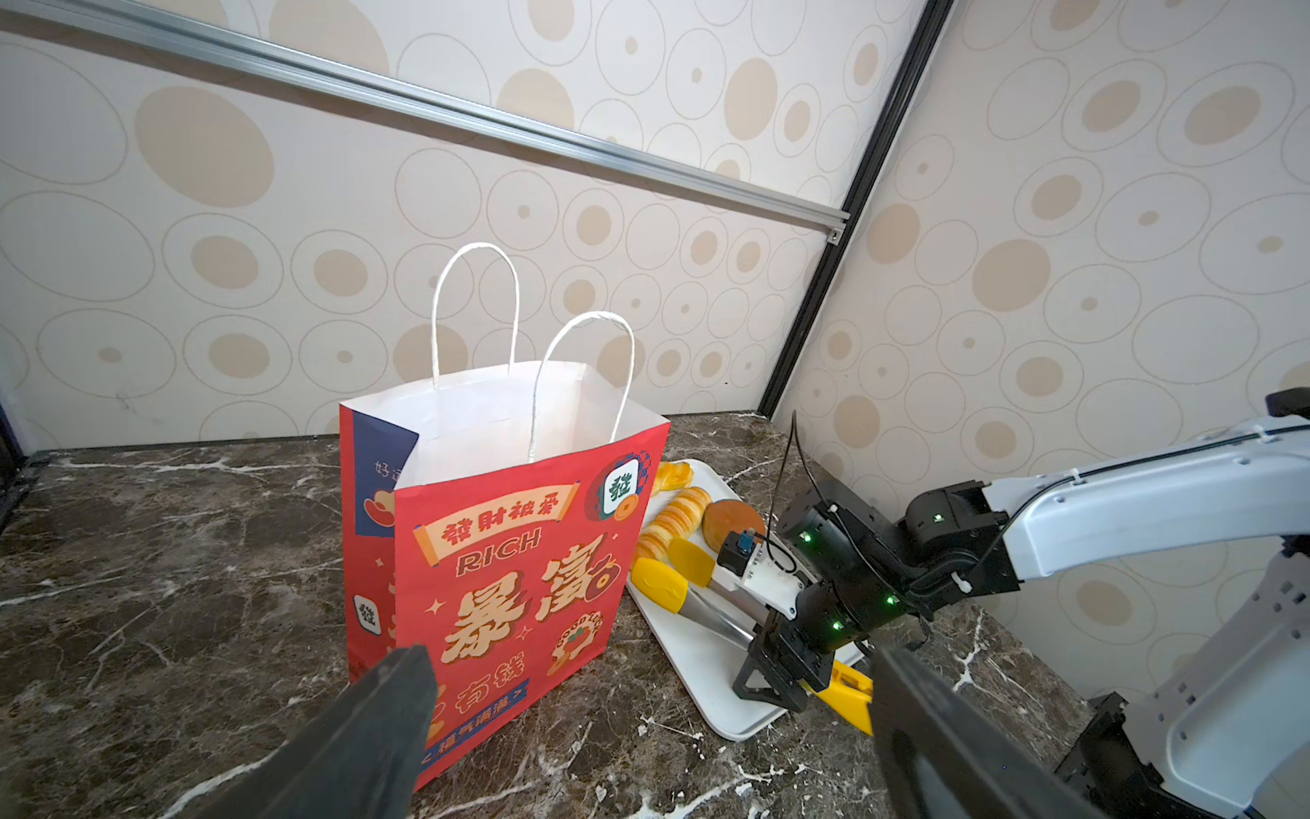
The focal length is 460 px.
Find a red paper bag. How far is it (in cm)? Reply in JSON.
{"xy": [498, 479], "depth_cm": 27.0}
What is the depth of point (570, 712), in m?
0.43
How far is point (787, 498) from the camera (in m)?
0.83
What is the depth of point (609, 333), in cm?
84.4
